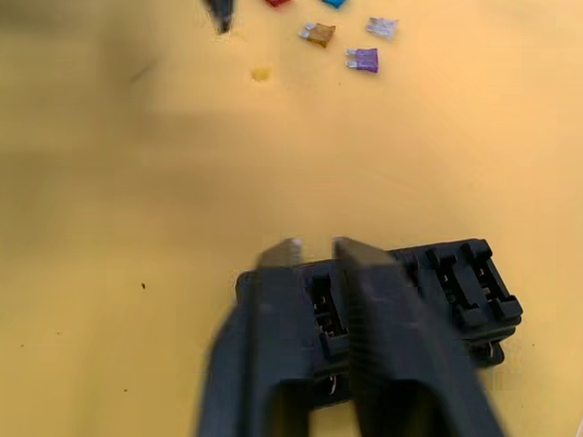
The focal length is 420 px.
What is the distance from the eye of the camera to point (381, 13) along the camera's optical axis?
0.28 meters

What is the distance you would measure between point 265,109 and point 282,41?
5.8cm

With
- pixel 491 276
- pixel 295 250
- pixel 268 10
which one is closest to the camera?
pixel 295 250

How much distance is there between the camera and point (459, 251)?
6.42 inches

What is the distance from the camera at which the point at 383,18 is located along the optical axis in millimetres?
276

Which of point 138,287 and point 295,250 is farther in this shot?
point 138,287

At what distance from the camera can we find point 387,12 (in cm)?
28.3

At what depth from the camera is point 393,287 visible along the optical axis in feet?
0.24

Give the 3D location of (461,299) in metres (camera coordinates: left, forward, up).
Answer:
(-0.061, 0.154, -0.029)

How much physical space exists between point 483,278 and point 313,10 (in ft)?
0.65

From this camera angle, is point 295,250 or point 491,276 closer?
point 295,250

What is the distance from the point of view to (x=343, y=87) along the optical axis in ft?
0.78

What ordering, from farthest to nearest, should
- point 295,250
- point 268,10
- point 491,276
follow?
point 268,10 → point 491,276 → point 295,250

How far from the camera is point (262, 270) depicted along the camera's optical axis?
77 millimetres

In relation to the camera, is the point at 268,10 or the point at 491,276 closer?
the point at 491,276

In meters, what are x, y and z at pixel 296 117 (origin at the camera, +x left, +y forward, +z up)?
(-0.002, 0.219, 0.052)

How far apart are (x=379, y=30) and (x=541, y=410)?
0.728ft

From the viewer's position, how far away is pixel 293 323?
66 millimetres

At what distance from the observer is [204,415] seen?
0.191ft

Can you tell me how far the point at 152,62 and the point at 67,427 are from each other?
0.17 metres

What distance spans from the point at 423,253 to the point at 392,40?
0.16 m

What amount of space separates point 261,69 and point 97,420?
18.3 cm

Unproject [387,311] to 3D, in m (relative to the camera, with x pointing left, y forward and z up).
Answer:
(-0.015, 0.069, -0.015)
